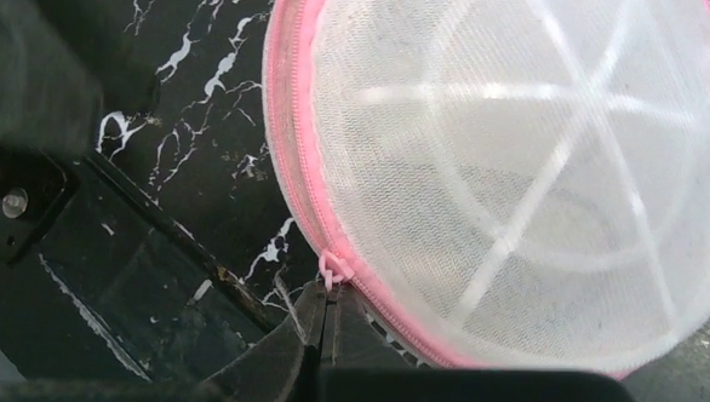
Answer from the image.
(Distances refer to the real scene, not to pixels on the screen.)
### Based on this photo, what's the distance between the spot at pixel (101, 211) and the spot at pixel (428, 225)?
That's roughly 248 mm.

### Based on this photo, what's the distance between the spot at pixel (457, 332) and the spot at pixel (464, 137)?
That's roughly 53 mm.

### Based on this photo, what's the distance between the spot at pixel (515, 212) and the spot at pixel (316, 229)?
That's roughly 54 mm.

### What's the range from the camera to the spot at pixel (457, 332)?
About 143 mm from the camera.

